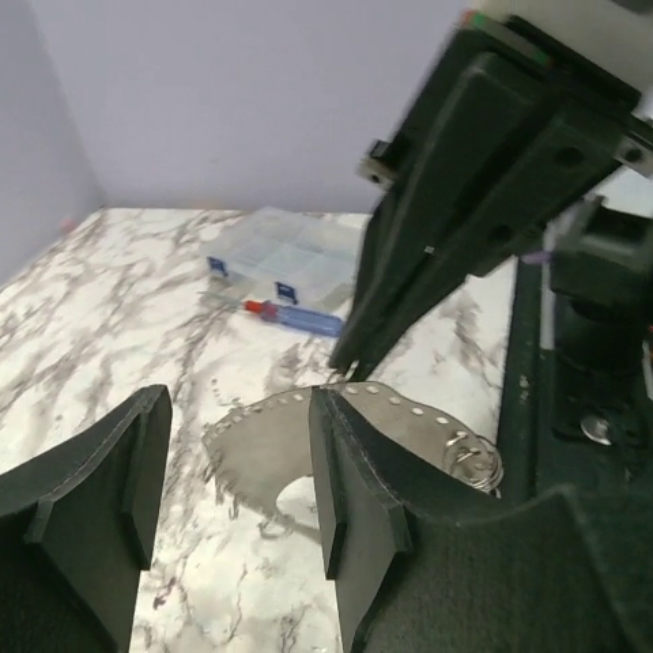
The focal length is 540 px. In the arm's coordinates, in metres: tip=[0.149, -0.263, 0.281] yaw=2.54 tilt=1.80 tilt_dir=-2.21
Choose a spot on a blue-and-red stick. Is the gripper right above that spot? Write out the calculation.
Blue-and-red stick: pixel (293, 316)
Going straight down, the gripper lands: below the image
Gap right in the image ~ -0.001 m
Gap up in the image ~ 0.380 m
Image right, in the arm's axes = (cos(yaw), sin(yaw)) = (cos(2.54), sin(2.54)) = (-0.824, 0.566)
Image up, in the arm's axes = (-sin(yaw), cos(yaw)) = (-0.566, -0.824)
Move = gap right * image right + gap up * image up = -0.001 * (-0.824, 0.566) + 0.380 * (-0.566, -0.824) = (-0.214, -0.314) m
New position = tip + move = (0.149, -0.263) + (-0.214, -0.314) = (-0.065, -0.577) m
Distance to move = sqrt((-0.214)**2 + (-0.314)**2) = 0.380 m
Lined up (within 0.02 m)? 0.380 >= 0.02, so no
